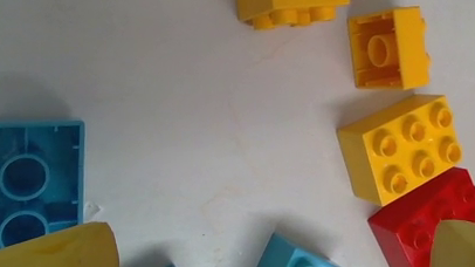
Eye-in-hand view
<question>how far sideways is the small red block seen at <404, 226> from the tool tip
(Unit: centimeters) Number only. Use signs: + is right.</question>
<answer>5.6</answer>
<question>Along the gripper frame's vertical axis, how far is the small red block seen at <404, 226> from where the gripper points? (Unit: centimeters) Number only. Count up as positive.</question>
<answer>-6.9</answer>
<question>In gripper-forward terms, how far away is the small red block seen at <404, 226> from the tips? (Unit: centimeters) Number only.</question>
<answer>7.7</answer>
